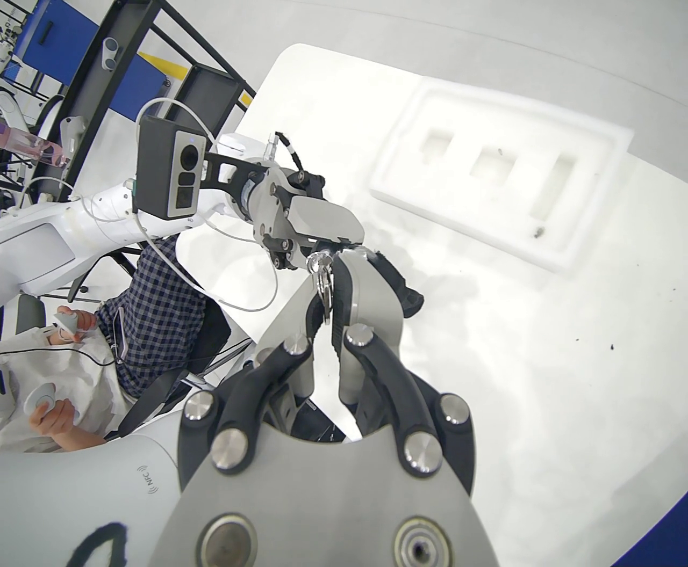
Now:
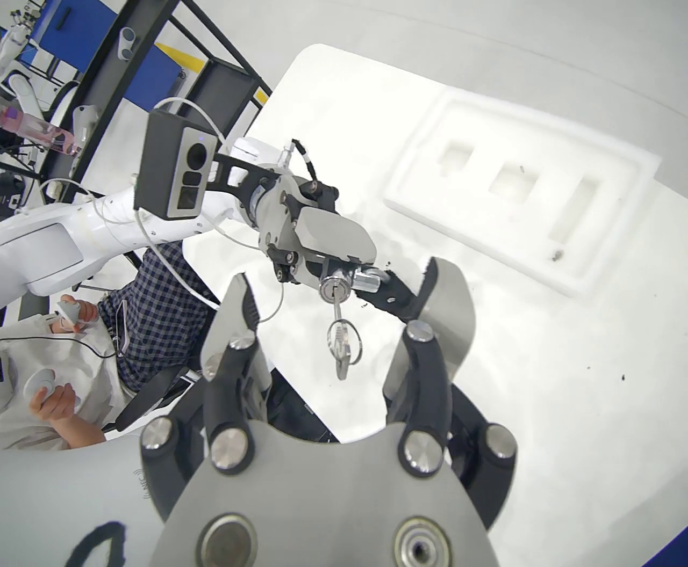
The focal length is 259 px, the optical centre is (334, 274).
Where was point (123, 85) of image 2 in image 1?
[109, 95]
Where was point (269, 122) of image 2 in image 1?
[255, 120]
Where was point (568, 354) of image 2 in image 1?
[556, 328]
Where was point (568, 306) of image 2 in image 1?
[554, 282]
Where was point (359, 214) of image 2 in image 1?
[348, 204]
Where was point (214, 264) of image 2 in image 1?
[208, 265]
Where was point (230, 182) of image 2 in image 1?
[220, 179]
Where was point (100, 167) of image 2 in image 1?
[89, 180]
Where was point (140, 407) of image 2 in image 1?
[141, 413]
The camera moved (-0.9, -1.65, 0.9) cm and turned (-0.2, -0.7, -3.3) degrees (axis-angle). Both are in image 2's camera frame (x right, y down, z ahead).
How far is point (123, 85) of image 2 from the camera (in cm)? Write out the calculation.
Match in image 1: (109, 95)
Lens distortion: too large to triangulate
Depth by eye ≈ 64.4 cm
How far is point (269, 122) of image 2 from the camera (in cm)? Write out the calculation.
Match in image 1: (255, 120)
Lens distortion: small
With the camera's turn undone = (255, 120) rotated by (0.2, 0.7, 3.3) degrees = (267, 115)
Disparity in y = 115 − 122 = -7 px, too small to triangulate
Depth by eye ≈ 57.8 cm
